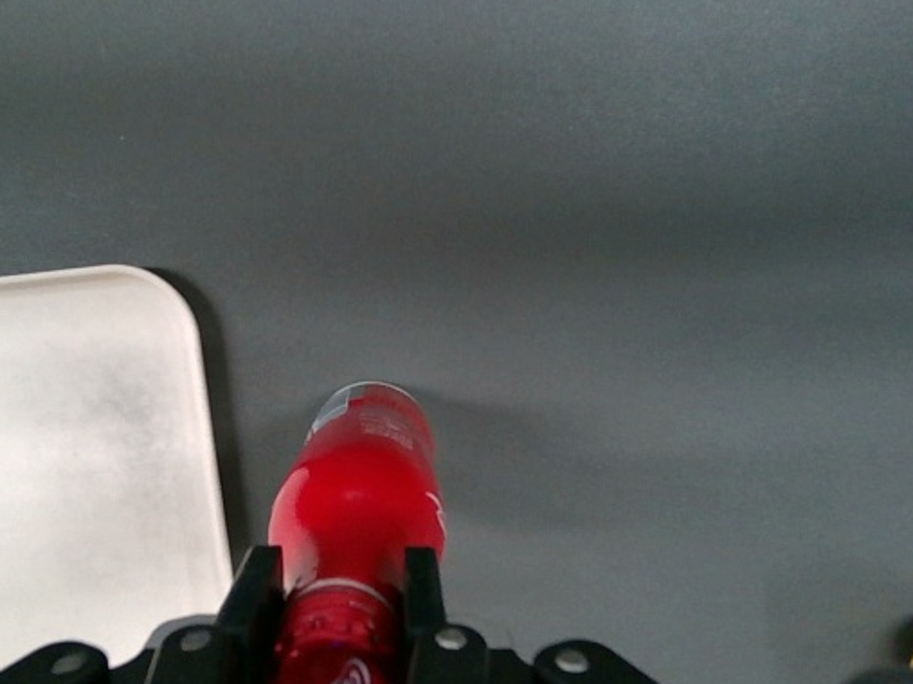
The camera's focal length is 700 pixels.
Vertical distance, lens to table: 30 cm
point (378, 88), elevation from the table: 0 cm
